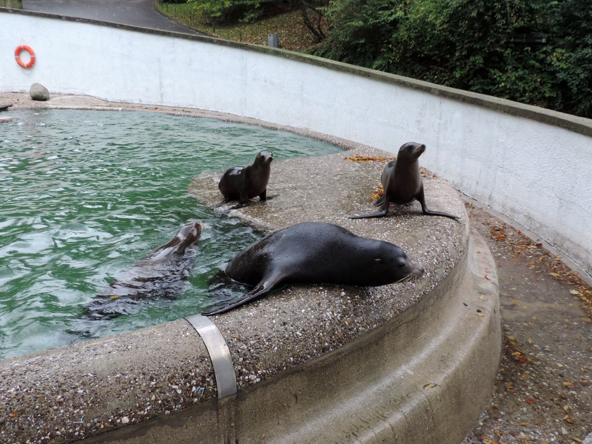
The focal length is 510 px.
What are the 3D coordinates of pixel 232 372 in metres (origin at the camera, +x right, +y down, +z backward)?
(-0.30, 0.69, -2.33)

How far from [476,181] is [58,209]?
243 inches

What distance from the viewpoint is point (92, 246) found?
15.4ft

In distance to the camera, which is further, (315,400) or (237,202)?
(237,202)

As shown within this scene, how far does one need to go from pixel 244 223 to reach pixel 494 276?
253cm

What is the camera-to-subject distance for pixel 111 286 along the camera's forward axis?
152 inches

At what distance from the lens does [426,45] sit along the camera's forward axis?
466 inches

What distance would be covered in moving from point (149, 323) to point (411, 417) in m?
1.77

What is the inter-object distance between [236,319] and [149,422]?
2.14ft

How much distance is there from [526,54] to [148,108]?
9260mm

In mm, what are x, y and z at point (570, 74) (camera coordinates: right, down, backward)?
(5047, -2711, -9373)

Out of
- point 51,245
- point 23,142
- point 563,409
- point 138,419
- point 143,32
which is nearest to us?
point 138,419

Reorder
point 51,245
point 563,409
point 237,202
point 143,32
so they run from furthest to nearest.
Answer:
point 143,32 > point 237,202 > point 51,245 > point 563,409

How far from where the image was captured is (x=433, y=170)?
364 inches

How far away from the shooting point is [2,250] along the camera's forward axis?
4.54m

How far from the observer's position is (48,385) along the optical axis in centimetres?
202

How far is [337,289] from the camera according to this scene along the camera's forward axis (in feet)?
9.91

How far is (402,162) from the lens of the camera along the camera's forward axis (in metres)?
4.71

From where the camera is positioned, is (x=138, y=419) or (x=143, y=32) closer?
(x=138, y=419)

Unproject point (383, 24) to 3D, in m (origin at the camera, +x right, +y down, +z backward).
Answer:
(2.32, -5.24, -13.46)

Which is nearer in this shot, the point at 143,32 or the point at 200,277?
the point at 200,277

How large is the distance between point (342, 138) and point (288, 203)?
6218 mm

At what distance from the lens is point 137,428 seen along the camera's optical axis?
2121 millimetres
